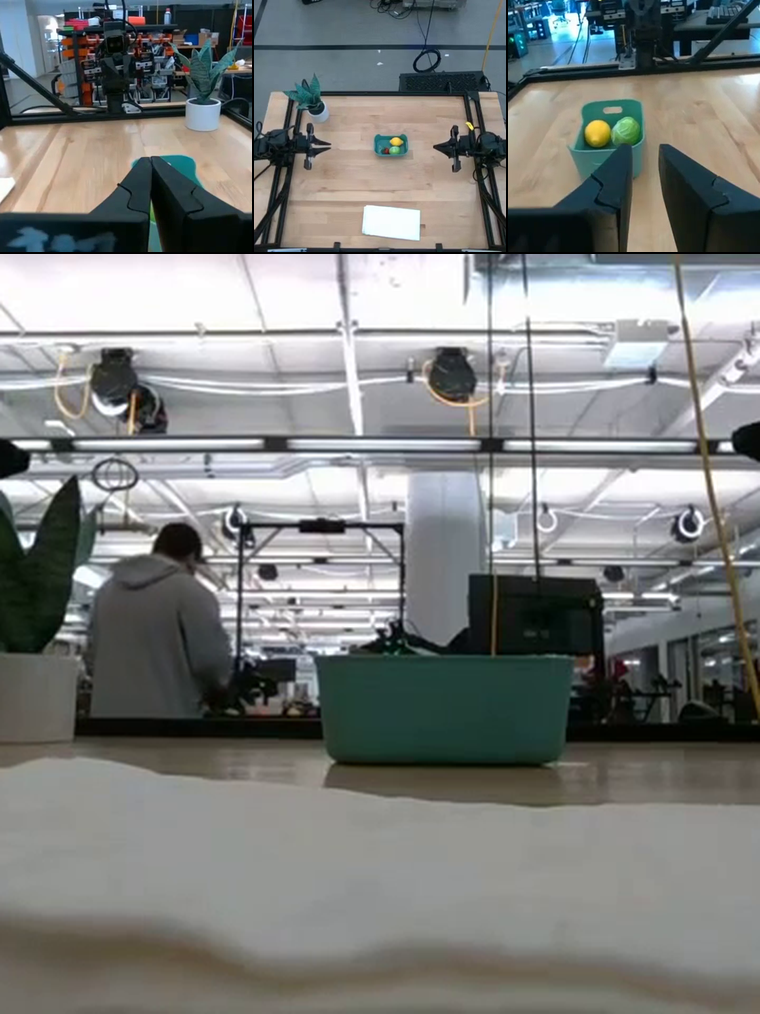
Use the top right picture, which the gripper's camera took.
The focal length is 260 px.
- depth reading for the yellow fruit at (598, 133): 39.1 cm.
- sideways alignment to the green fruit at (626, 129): Left by 0.8 cm.
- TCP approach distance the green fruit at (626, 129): 25.4 cm.
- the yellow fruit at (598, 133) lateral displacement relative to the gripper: Left by 5.0 cm.
